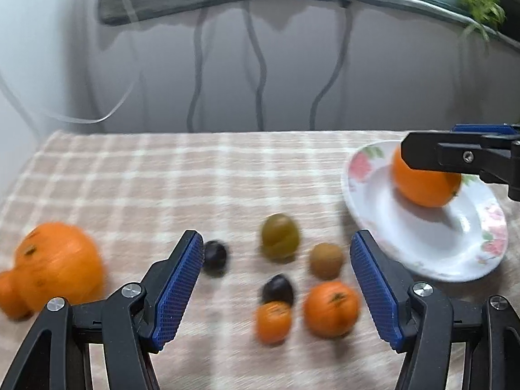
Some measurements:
Operator: If the arm picks up objects in order from the left of the image to the right, which does it grab first, the knobbly orange at pixel (52, 272) or the kiwi?
Robot: the knobbly orange
Operator: Would nudging the camera rightward bring the large orange at pixel (425, 181) closer to the middle of the view?
Robot: yes
Operator: If we keep only the pixel columns to the left of the large orange at pixel (425, 181)'s center, is the kiwi's center kept?
Robot: yes
Operator: Is the knobbly orange at pixel (52, 272) neither right of the centre nor in the exact middle of the photo?
Robot: yes
Operator: If the camera faces along -z, as in OpenGL, which would have the larger z coordinate, the knobbly orange at pixel (52, 272) or the kiwi?
Robot: the knobbly orange
